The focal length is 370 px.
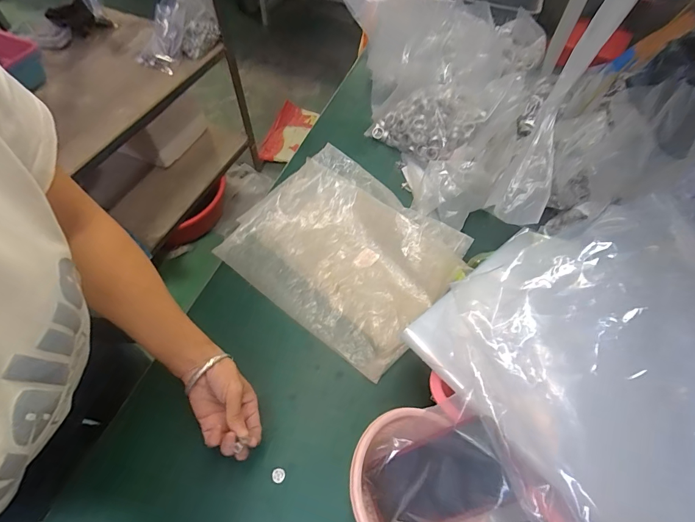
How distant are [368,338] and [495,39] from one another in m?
0.657

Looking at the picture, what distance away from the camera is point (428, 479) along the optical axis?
15.44 inches

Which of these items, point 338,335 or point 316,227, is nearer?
point 338,335

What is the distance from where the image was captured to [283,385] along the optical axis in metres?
0.513

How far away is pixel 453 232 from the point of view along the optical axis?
60.8 centimetres

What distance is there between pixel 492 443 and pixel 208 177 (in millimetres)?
1471

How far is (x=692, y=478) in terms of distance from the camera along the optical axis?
1.164ft

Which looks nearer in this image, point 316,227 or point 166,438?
point 166,438

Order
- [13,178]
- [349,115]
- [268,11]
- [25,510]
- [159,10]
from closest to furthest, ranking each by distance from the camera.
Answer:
[13,178] → [25,510] → [349,115] → [159,10] → [268,11]

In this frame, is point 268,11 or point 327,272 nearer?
point 327,272

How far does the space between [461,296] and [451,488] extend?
209 millimetres

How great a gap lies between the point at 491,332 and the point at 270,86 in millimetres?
2124

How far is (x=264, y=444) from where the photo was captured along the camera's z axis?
0.479 m

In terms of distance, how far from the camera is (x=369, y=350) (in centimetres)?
54.2

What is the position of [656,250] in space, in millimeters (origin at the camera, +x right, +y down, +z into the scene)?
(336, -12, 400)

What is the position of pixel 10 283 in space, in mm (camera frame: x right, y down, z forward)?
(-198, 13, 216)

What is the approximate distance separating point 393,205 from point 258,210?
238 mm

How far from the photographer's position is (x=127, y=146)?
142.6 cm

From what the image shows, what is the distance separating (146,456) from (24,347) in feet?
1.058

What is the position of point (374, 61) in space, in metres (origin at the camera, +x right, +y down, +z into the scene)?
(0.060, -0.448, 0.829)

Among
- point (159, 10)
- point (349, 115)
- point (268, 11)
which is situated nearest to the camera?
point (349, 115)

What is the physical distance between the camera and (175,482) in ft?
1.512

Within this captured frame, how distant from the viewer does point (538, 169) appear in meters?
0.335
